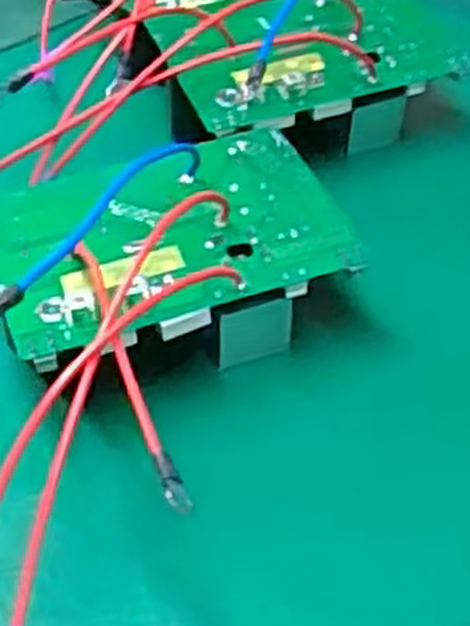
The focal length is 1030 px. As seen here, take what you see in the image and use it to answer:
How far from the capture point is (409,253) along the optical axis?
0.546 meters

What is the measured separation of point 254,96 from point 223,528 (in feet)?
0.804

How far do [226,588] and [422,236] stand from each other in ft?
0.786

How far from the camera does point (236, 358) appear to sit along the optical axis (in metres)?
0.477

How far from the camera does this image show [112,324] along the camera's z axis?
15.15 inches

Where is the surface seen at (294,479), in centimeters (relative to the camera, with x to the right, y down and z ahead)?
(2.4, 7.0, 43.7)

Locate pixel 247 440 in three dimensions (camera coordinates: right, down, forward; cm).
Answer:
(0.5, 5.5, 44.9)

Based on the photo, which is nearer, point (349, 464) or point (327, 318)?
point (349, 464)

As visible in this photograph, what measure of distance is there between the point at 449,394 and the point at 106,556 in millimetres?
180

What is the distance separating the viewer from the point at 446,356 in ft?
1.650

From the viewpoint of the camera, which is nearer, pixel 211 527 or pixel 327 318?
pixel 211 527

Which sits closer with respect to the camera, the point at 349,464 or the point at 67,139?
the point at 349,464

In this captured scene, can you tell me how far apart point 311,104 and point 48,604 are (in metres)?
0.300

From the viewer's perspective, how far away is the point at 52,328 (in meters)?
0.423

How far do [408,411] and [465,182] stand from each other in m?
0.174

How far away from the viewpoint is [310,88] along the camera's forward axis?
0.556 metres

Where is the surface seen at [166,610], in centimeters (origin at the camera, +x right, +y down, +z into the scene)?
(-2.6, 11.1, 38.9)

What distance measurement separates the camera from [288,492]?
43.2 centimetres

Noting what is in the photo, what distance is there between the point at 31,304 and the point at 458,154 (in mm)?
292

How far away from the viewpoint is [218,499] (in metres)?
0.425

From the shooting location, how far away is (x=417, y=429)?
47.0 centimetres
